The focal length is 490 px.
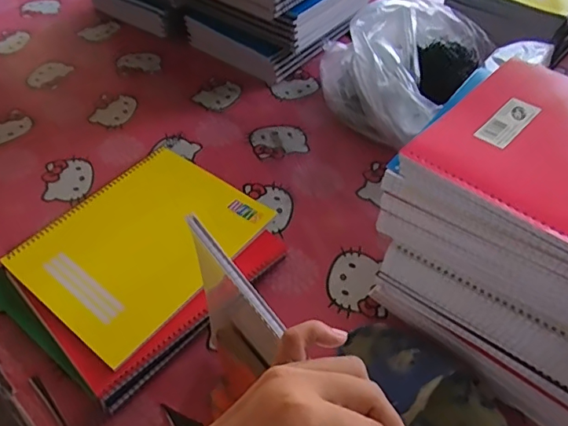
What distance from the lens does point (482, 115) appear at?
445mm

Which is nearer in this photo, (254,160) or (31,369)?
(31,369)

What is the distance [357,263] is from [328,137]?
0.22m

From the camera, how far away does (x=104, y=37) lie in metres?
0.91

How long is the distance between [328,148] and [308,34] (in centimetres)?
20.0

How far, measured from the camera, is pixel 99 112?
753 millimetres

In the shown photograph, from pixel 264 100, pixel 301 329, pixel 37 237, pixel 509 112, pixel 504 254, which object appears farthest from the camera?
pixel 264 100

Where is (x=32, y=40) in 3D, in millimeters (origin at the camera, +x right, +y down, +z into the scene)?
(-475, -326, 897)

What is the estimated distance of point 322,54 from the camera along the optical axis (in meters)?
0.82

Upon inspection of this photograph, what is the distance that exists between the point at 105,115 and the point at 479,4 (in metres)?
0.63

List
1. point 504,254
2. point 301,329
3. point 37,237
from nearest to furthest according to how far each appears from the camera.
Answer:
1. point 301,329
2. point 504,254
3. point 37,237

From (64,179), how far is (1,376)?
284 millimetres

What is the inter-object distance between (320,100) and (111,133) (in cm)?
32.8

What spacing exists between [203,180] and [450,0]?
0.56 metres

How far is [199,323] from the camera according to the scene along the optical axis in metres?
0.50

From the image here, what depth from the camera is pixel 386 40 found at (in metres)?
0.68

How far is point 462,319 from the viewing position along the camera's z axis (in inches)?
17.74

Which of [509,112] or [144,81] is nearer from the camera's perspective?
[509,112]

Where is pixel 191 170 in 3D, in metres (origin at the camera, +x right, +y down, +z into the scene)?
(-0.122, -0.055, 0.635)

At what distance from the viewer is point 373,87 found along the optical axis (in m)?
0.63

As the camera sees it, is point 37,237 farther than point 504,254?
Yes

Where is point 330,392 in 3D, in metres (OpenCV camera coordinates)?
(0.022, 0.088, 0.241)

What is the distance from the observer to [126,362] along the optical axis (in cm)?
46.1
